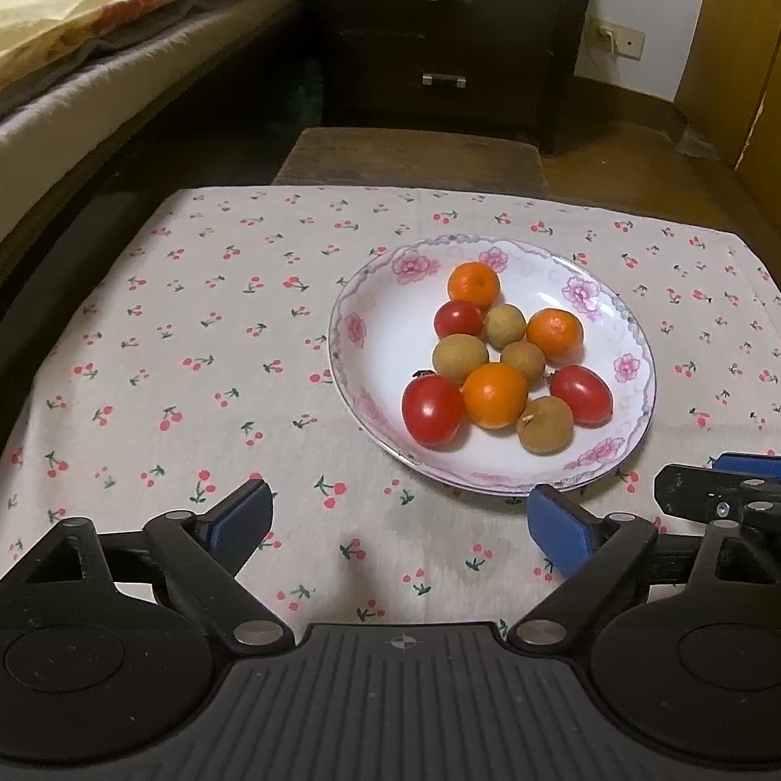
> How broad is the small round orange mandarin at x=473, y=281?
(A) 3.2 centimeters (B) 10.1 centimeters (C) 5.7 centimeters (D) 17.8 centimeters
(A)
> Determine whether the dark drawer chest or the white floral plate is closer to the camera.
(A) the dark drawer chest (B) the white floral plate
(B)
